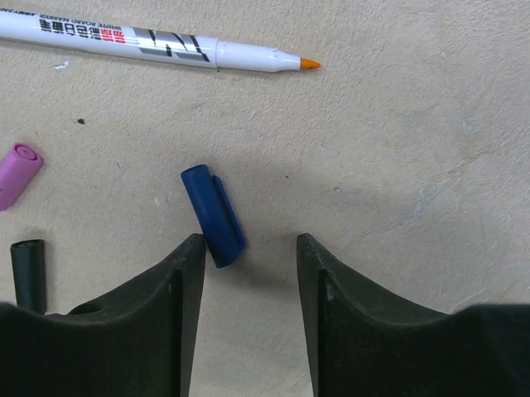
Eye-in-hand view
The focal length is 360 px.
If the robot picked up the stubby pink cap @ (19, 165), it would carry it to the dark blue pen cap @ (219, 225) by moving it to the right in the frame.
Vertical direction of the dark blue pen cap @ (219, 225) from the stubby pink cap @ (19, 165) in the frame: down
